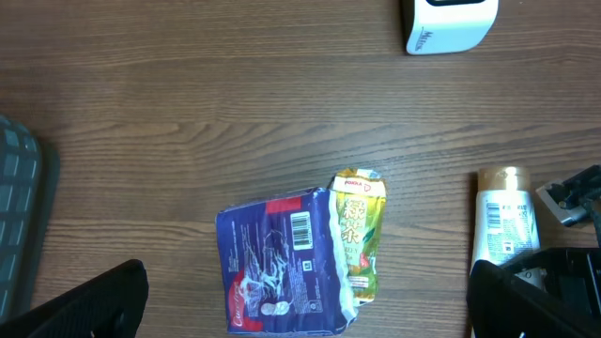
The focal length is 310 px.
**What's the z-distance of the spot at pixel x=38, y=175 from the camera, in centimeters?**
34.5 centimeters

